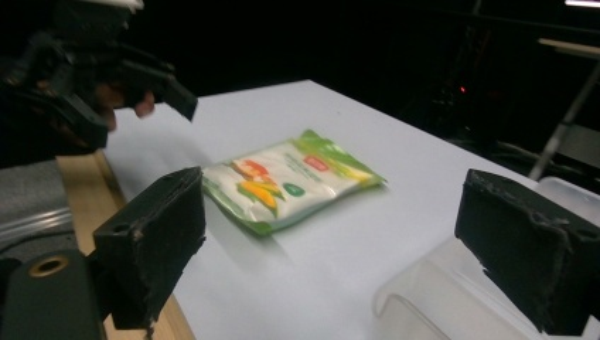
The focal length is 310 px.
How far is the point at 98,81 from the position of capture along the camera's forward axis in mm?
285

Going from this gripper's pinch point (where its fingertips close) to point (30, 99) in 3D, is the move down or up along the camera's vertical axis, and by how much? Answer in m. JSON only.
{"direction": "up", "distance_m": 0.056}

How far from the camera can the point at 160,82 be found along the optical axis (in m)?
0.30

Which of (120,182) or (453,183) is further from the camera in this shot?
(453,183)

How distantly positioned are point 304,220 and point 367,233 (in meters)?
0.07

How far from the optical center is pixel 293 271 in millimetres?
288

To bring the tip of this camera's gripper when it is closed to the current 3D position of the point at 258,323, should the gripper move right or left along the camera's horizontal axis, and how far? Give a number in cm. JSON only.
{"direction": "left", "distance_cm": 4.1}

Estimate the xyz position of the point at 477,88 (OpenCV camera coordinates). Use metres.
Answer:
(1.119, -0.510, 1.921)

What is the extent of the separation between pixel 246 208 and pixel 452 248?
18.8 centimetres

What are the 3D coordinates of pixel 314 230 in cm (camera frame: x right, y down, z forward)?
(1.7, 6.6, 33.7)

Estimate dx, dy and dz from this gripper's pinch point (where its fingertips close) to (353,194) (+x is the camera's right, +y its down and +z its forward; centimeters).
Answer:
(6.0, 2.6, 28.6)

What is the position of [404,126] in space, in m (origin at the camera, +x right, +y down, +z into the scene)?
(0.204, -0.084, 0.599)

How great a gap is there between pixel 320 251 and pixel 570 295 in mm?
260

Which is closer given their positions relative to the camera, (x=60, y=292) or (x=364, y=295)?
(x=60, y=292)

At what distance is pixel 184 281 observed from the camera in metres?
0.27

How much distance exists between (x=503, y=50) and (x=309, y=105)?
66.76 inches

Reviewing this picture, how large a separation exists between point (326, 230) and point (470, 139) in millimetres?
1972

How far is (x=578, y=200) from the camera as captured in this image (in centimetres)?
27.2

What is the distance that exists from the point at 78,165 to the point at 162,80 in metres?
0.23

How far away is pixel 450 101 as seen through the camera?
74.48 inches

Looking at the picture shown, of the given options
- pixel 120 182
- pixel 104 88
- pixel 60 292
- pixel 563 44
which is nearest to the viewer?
pixel 60 292

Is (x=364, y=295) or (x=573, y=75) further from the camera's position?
(x=573, y=75)

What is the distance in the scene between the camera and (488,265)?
81 mm

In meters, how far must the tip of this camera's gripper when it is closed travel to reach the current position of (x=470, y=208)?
0.05

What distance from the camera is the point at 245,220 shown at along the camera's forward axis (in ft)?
0.96

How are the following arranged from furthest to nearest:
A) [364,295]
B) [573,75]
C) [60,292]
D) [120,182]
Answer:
[573,75], [120,182], [364,295], [60,292]

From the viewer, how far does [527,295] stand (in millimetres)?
69
